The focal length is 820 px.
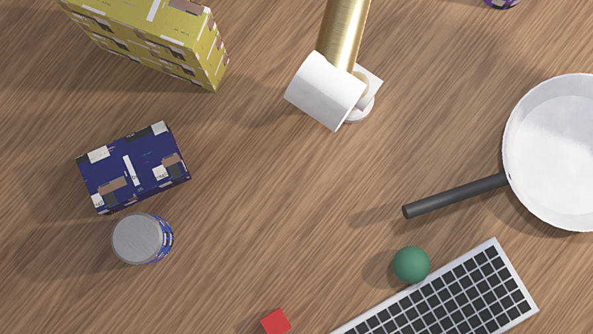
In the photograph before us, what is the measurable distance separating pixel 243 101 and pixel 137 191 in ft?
0.72

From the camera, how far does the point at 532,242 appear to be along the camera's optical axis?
1.26 metres

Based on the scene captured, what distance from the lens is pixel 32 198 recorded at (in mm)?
1268

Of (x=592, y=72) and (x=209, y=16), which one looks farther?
(x=592, y=72)

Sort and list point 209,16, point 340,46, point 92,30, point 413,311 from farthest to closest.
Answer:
1. point 413,311
2. point 92,30
3. point 209,16
4. point 340,46

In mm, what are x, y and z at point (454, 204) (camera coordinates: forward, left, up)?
(1265, -245, -58)

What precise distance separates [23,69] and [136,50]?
0.759 feet

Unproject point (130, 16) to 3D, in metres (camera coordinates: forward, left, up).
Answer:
(1.003, 0.204, 0.184)

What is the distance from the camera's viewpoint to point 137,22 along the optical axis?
100.2 cm

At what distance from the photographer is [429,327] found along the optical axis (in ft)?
4.04

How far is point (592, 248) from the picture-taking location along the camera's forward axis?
1.26m

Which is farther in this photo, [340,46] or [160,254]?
[160,254]

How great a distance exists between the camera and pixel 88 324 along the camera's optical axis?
1.25 m

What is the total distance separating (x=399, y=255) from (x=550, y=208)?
0.830 feet

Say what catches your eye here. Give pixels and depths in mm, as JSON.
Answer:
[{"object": "ball", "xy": [411, 264], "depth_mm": 1200}, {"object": "can", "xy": [141, 238], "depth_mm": 1152}, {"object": "box", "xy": [133, 168], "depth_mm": 1199}, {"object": "block", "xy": [275, 322], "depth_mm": 1215}]

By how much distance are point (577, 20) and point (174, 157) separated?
667 mm

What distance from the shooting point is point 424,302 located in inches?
48.59

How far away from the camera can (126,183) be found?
1.20m
